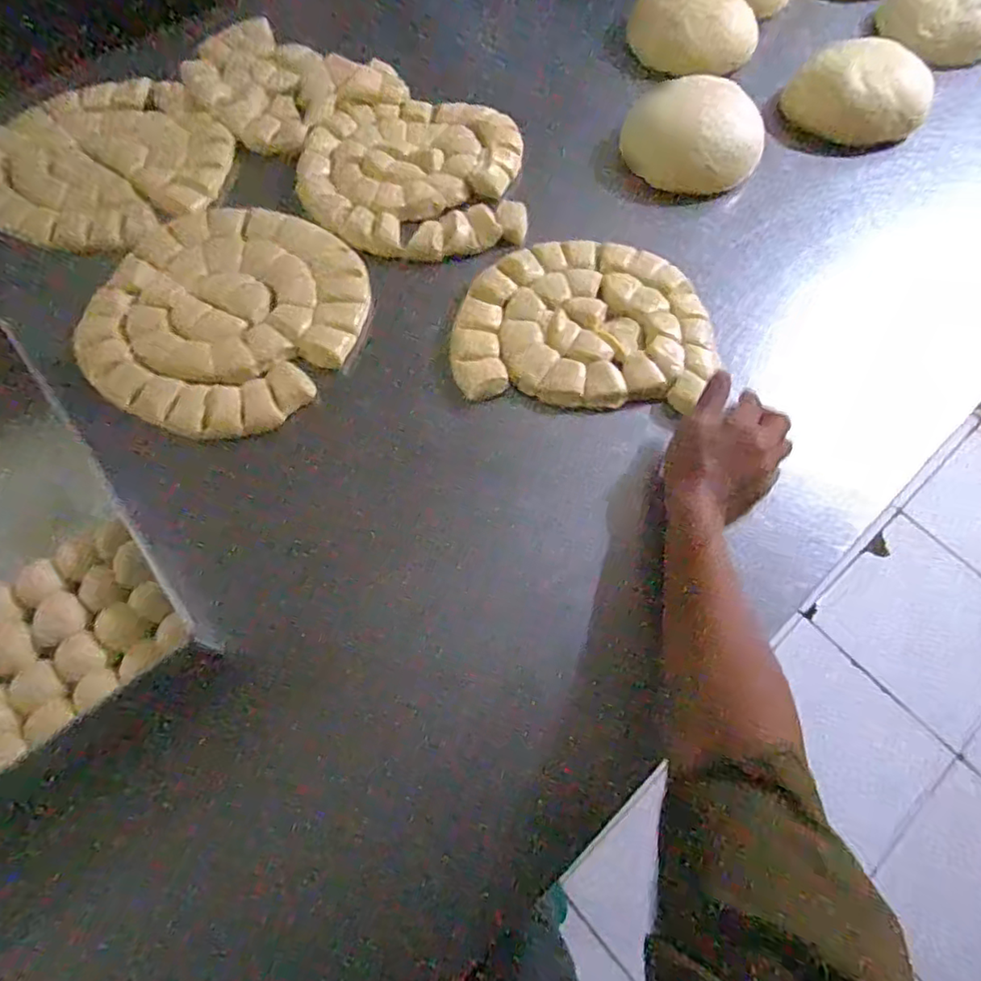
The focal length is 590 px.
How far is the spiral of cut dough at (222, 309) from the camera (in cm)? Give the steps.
Opposite edges: (76, 324), (367, 323)
Real span ≈ 31.9 cm
Span in the image = √((367 - 76)² + (324 - 323)²) = 291 px
Depth = focal length · real span / span in the image = 590 · 31.9 / 291 = 64.7 cm
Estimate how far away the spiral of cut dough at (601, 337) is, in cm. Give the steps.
Opposite edges: (448, 340), (719, 356)
Real span ≈ 29.7 cm
Span in the image = √((719 - 448)² + (356 - 340)²) = 271 px
Depth = focal length · real span / span in the image = 590 · 29.7 / 271 = 64.7 cm
